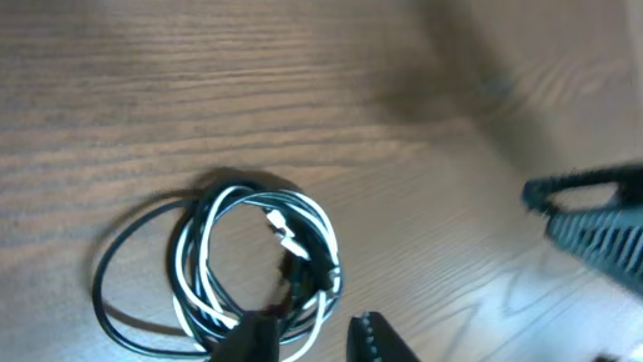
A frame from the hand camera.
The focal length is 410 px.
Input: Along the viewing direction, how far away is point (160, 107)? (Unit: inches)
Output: 10.1 in.
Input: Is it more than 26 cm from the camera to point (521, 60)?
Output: Yep.
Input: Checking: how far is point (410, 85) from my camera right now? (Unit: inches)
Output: 15.8 in.
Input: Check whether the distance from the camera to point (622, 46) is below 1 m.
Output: Yep.
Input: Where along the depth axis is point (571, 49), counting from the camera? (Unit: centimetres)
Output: 62.3 cm.
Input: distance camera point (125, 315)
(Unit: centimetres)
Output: 23.6 cm.
